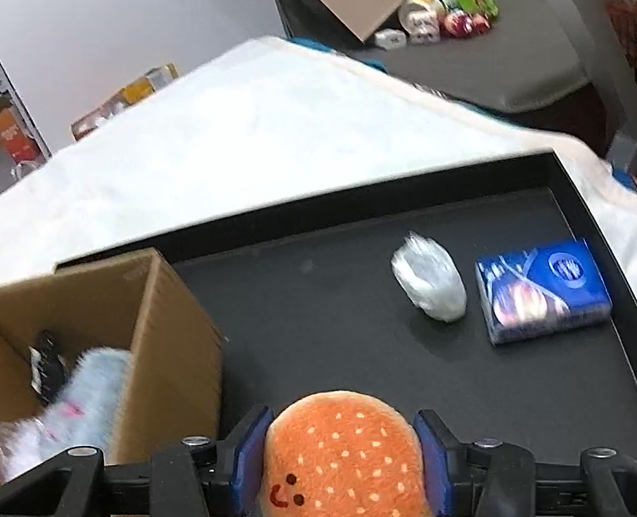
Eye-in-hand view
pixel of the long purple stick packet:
not found
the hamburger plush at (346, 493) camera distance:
4.2in
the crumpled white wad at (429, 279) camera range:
11.2in
